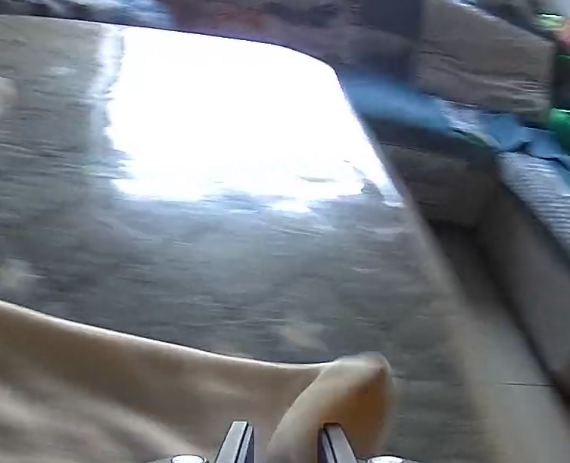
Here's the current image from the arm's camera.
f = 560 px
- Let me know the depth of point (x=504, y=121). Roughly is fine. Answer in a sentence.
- The camera is separated from point (x=504, y=121) by 1820 millimeters.
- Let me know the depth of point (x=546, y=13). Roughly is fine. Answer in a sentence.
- The camera is separated from point (x=546, y=13) by 2269 millimeters.
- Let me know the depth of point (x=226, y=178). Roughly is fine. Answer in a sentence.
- The camera is separated from point (x=226, y=178) by 337 millimeters.
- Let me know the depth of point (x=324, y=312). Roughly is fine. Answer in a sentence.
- The camera is separated from point (x=324, y=312) by 256 millimeters.
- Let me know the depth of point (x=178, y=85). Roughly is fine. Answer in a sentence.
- The camera is separated from point (x=178, y=85) by 450 millimeters.
